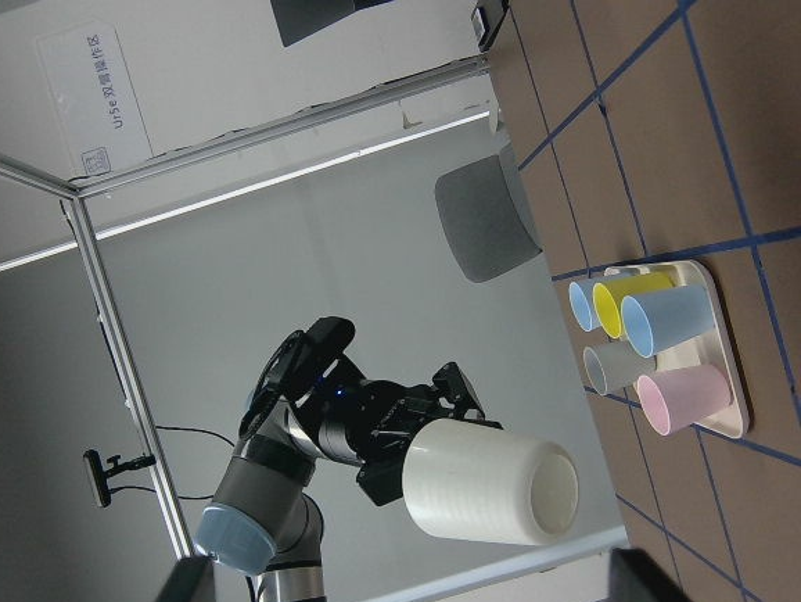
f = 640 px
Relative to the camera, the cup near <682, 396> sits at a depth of 75.1 centimeters.
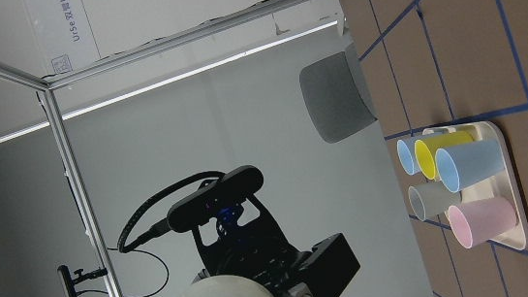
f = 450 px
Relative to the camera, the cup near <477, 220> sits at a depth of 72.6 centimeters.
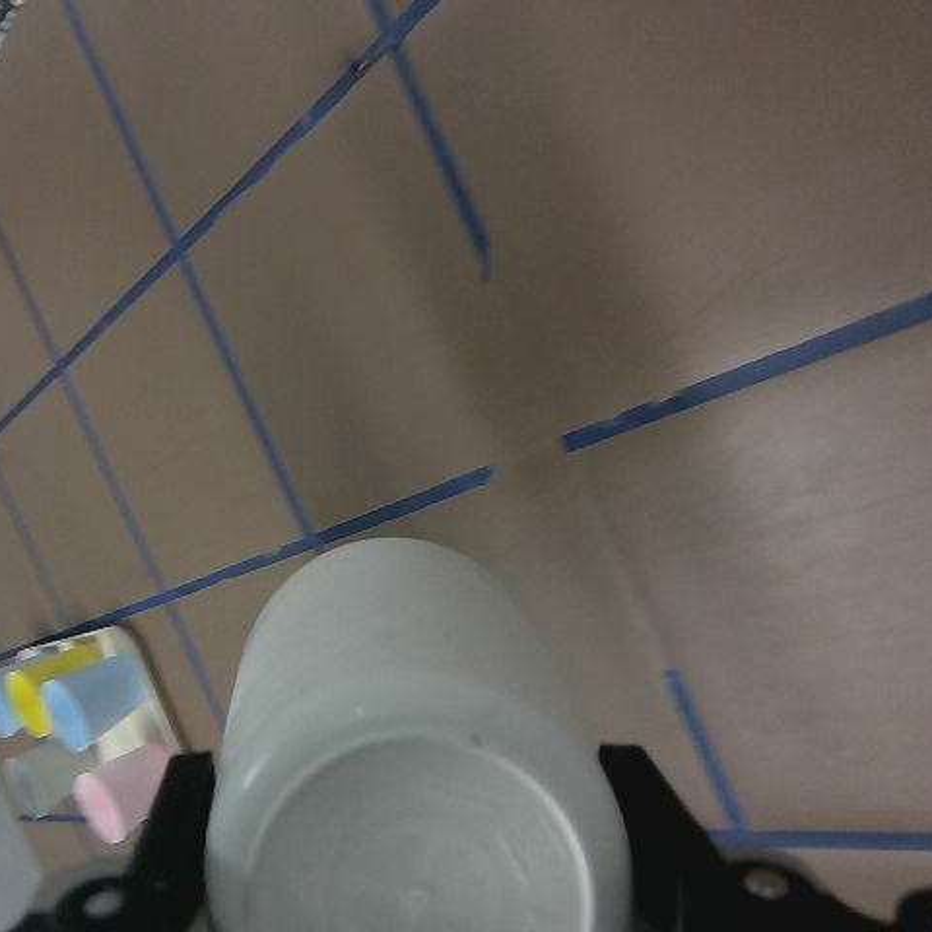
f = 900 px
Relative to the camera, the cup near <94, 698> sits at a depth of 87.1 centimeters.
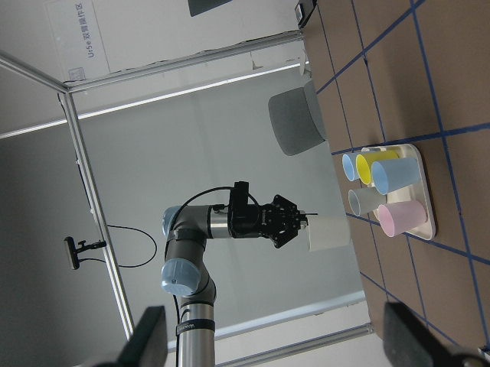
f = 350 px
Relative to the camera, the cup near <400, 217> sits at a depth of 77.4 centimeters.
